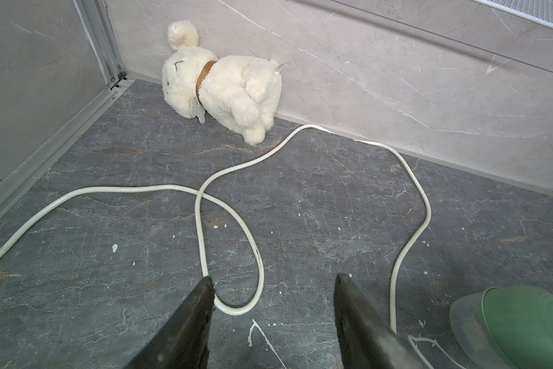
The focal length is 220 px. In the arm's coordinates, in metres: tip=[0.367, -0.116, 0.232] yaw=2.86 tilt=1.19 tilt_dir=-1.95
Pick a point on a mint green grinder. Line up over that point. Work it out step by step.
Mint green grinder: at (515, 326)
Going straight down, the gripper lands at: (234, 336)
Gap right in the image ≈ 0.306 m
Gap up in the image ≈ 0.004 m
Image right, in the arm's axes = (cos(yaw), sin(yaw)) = (cos(2.86), sin(2.86)) = (-0.961, 0.278)
Image up, in the arm's axes = (-sin(yaw), cos(yaw)) = (-0.278, -0.961)
Move = gap right × image right + gap up × image up = 0.306 × (-0.961, 0.278) + 0.004 × (-0.278, -0.961) = (-0.295, 0.081) m
New position = tip + move = (0.367, -0.116) + (-0.295, 0.081) = (0.072, -0.035) m
Length of the move = √((-0.295)² + 0.081²) = 0.306 m
Lined up to begin with (within 0.02 m)? 0.306 ≥ 0.02, so no
